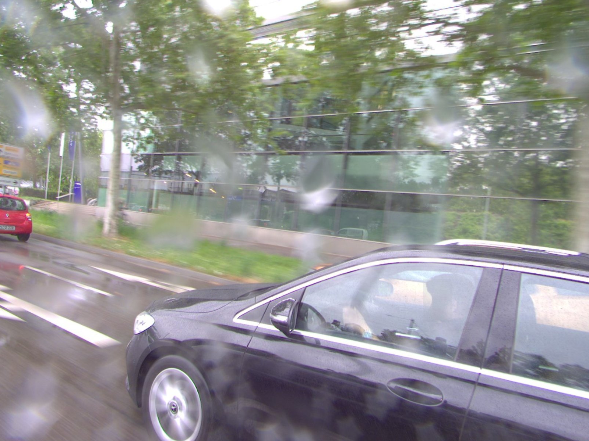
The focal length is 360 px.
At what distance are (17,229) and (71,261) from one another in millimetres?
3670

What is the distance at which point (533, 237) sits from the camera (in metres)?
15.1

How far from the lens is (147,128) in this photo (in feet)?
64.6

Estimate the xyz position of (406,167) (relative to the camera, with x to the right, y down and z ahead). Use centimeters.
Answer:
(905, -413, 2996)

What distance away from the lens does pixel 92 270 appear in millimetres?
8485

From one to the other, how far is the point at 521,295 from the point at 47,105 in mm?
21396

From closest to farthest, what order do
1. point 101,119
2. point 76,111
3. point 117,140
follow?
point 117,140 < point 76,111 < point 101,119

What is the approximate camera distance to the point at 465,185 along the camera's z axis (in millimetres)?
16476

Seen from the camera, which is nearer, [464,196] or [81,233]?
[81,233]

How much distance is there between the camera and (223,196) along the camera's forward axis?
35.6 m

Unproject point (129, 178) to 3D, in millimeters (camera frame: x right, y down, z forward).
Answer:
(-13268, -3281, 28769)

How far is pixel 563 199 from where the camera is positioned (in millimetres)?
14684

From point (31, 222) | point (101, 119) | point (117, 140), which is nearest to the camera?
point (31, 222)

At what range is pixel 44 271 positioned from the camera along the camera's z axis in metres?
7.37

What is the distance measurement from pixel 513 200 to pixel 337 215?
26.0ft

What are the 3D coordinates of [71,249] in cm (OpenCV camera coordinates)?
(-743, 94, 1187)

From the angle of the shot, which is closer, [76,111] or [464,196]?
[464,196]

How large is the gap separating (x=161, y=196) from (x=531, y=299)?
47.2 metres

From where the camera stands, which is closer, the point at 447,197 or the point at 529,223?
the point at 529,223

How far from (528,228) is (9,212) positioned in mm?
18985

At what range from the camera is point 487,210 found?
1597cm

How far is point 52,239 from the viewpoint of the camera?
1308 cm

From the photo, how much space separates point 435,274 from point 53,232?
16149mm
